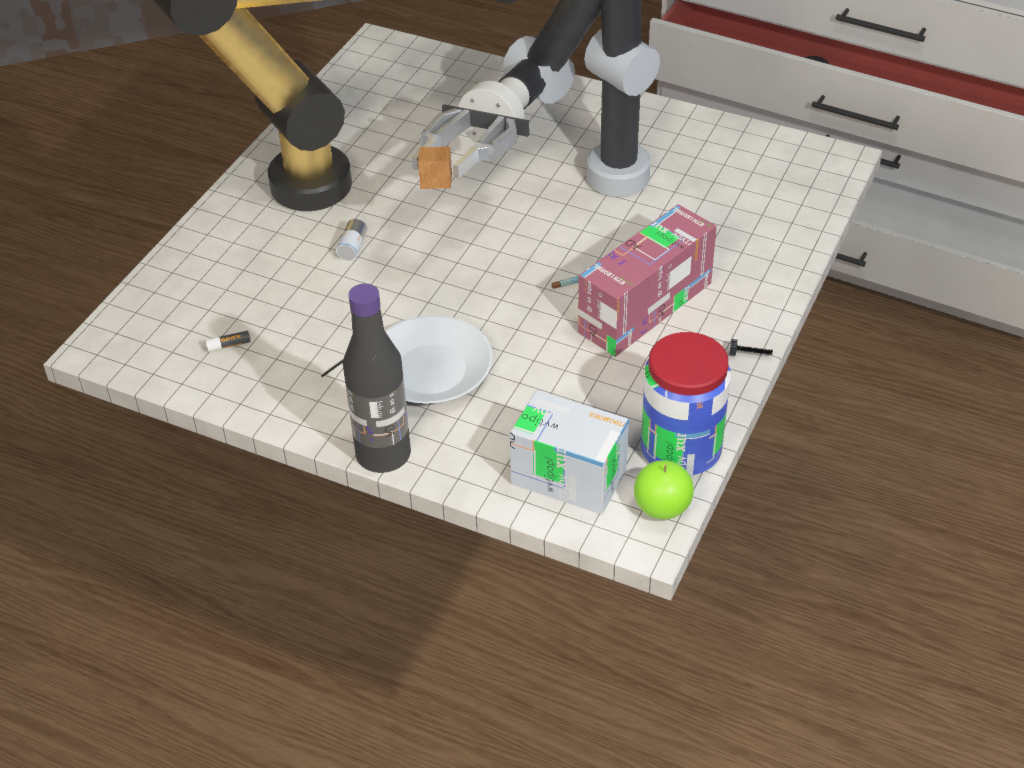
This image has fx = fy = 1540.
which farther the point at column 729, row 508 vs the battery at column 228, row 340 = point at column 729, row 508
measured distance the battery at column 228, row 340 to the point at column 449, row 371 (feet) = 0.9
range to the box at column 645, row 279 (feet) = 5.6
the block at column 435, row 167 distance from lens (feet) = 5.6
